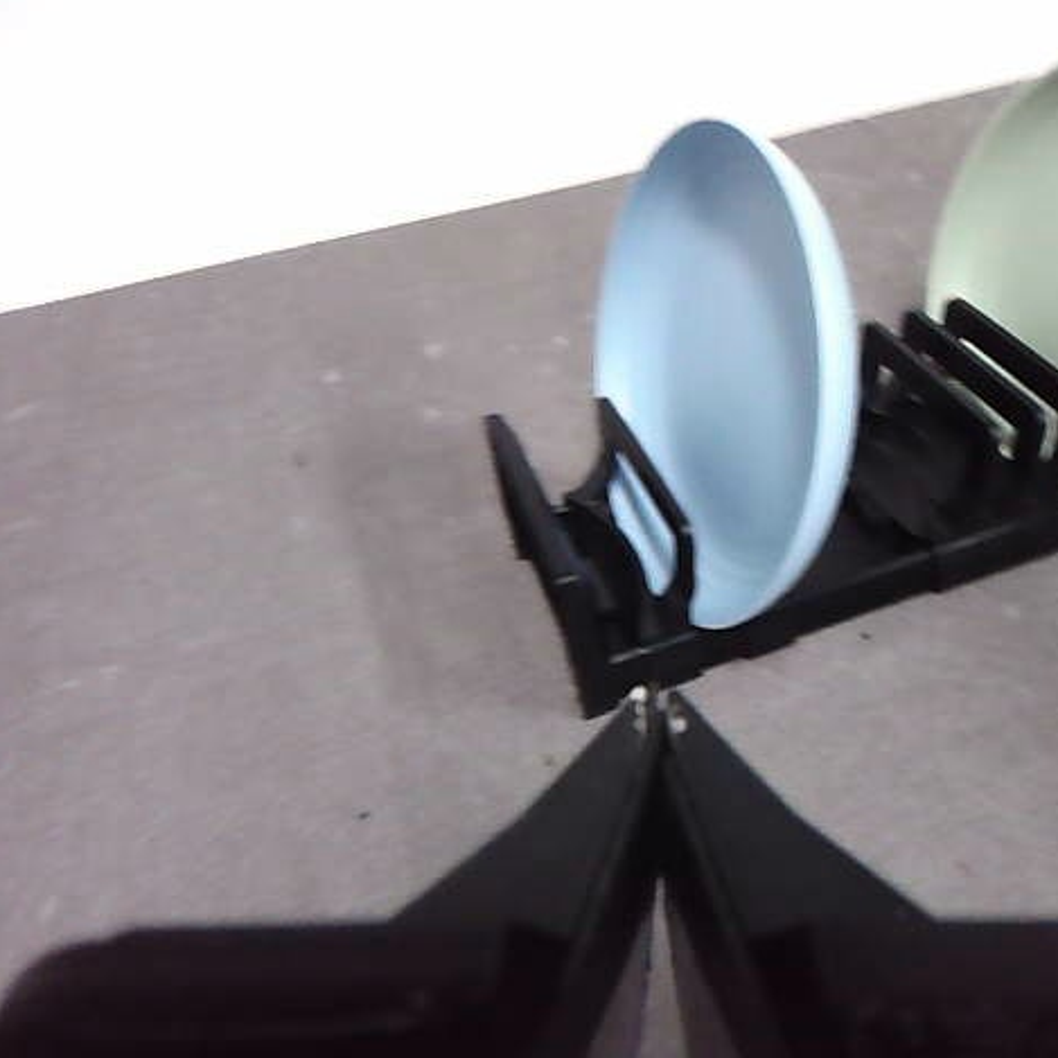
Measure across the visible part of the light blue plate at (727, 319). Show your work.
Actual size ≈ 18.8 cm
Edges: (727, 125), (727, 626)
Apparent size = 626 - 125 = 501 px
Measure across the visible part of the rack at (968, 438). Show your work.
Actual size ≈ 13.4 cm
Edges: (910, 311), (976, 578)
Apparent size = √((976 - 910)² + (578 - 311)²) = 275 px
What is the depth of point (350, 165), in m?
0.749
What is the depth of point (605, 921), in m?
0.089
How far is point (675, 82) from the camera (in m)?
0.794
